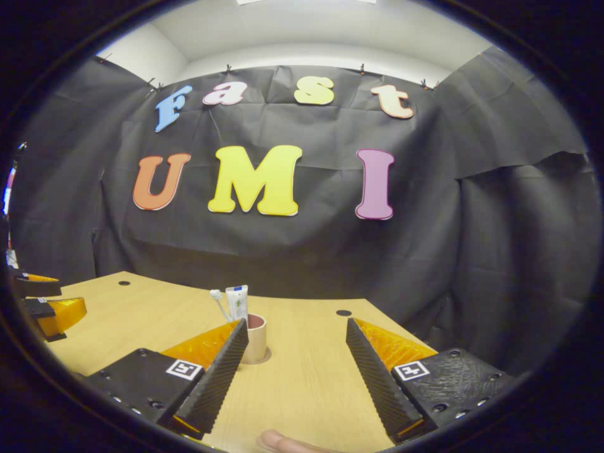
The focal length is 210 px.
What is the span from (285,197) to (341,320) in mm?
540

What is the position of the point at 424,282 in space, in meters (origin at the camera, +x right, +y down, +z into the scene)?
(0.569, 0.289, 0.785)

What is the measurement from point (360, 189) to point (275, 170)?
1.128 ft

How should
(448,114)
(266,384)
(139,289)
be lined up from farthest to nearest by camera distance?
(448,114) > (139,289) > (266,384)

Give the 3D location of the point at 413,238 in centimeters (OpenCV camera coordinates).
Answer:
(48.5, 5.5, 79.1)

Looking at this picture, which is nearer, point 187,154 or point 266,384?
point 266,384

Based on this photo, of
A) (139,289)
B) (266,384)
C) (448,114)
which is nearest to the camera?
(266,384)

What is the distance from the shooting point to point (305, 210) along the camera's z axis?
2.522 feet

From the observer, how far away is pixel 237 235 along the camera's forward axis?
0.757 meters

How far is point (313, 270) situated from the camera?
0.783m

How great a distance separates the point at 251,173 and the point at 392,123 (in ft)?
2.316

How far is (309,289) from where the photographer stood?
0.789m

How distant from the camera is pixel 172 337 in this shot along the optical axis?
1.122 feet

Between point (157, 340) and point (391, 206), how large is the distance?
0.934 m

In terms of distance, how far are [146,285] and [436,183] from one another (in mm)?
1385

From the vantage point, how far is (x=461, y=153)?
2.270 feet

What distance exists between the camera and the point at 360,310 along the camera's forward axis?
0.684 metres

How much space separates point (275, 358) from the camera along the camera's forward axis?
1.170 ft

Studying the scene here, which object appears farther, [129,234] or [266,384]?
[129,234]

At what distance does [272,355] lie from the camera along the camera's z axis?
0.368 metres

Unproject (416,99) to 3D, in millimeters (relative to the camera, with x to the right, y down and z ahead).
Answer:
(615, -790, 747)

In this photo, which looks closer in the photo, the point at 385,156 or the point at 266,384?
the point at 266,384

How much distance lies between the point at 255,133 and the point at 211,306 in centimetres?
79.7
